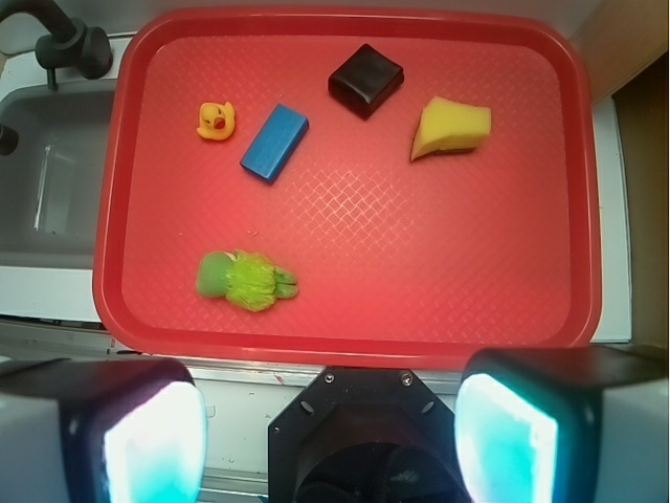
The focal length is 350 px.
Q: Depth of the black block near (365, 80) from the viewer?
A: 31.6cm.
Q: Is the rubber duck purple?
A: No, the duck is yellow.
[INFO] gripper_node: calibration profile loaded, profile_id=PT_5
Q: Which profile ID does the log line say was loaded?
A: The log line says profile PT_5 was loaded.
Q: Distance of the green animal near (247, 280) relative to the black block near (365, 80)?
A: 21.3cm.
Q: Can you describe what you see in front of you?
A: I'm looking down at a red tray with a few small items spread across it, including a yellow duck, a blue block, a dark block, a yellow wedge and a fuzzy green toy. A grey sink with a dark faucet is on the left, and parts of my gripper show along the bottom edge.
Q: Tell me the distance between the red tray near (418, 262) and the yellow duck near (216, 119).
A: 23.3cm.
